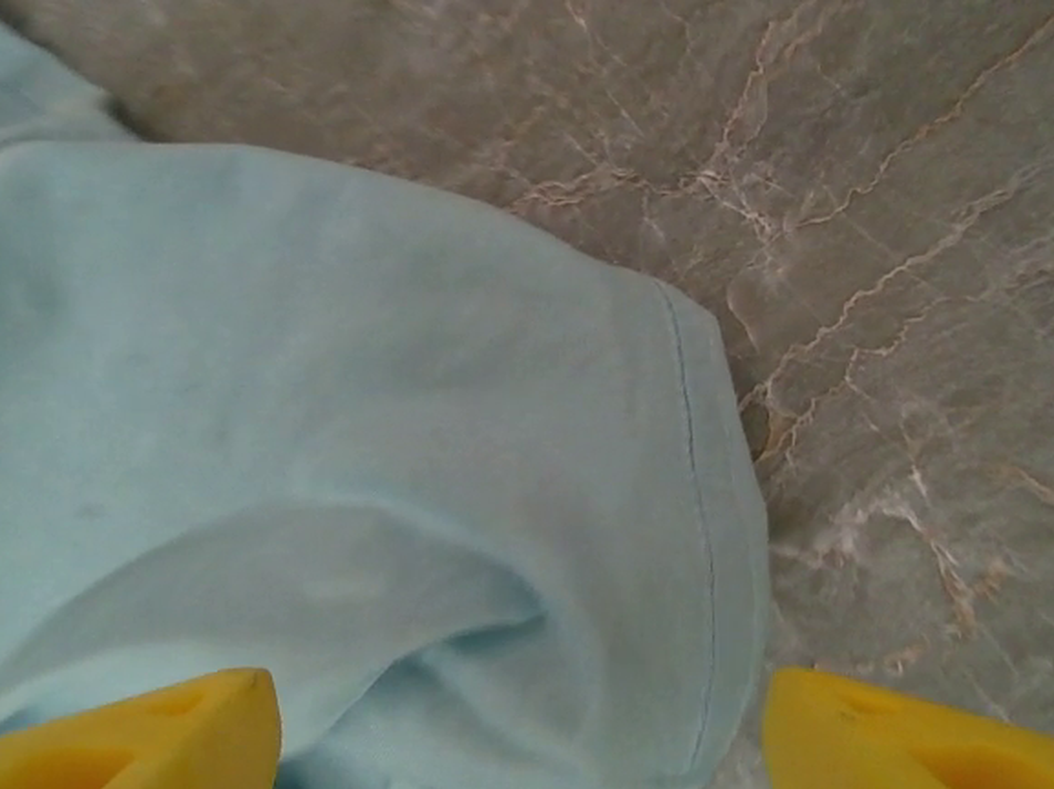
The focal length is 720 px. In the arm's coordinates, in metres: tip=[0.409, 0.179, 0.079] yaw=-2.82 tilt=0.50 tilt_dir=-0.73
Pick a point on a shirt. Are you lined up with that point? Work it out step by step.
Shirt: pixel (329, 404)
Going straight down, the gripper lands at: (582, 606)
Gap right in the picture ≈ -0.054 m
Gap up in the picture ≈ 0.039 m
Picture right, in the arm's axes = (cos(yaw), sin(yaw)) = (cos(-2.82), sin(-2.82)) = (-0.949, -0.316)
Picture up, in the arm's axes = (-sin(yaw), cos(yaw)) = (0.316, -0.949)
Move = gap right * picture right + gap up * picture up = -0.054 * (-0.949, -0.316) + 0.039 * (0.316, -0.949) = (0.064, -0.020) m
Target = tip + move = (0.409, 0.179) + (0.064, -0.020) = (0.473, 0.159) m
Length of the move = sqrt(0.064^2 + (-0.020)^2) = 0.067 m
Lined up (within 0.02 m)? 0.067 >= 0.02, so no
